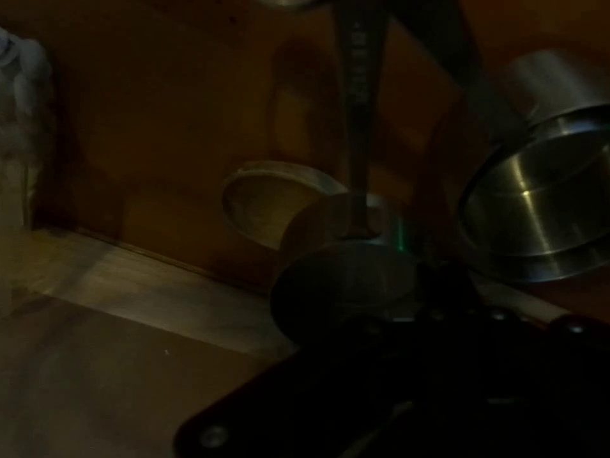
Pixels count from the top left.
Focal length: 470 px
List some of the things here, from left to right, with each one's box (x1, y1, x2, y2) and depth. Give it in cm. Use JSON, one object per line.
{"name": "white pebble", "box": [13, 72, 37, 116], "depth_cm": 18.7}
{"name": "white pebble", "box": [19, 39, 52, 81], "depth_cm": 19.0}
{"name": "white pebble", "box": [27, 164, 42, 191], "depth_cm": 21.0}

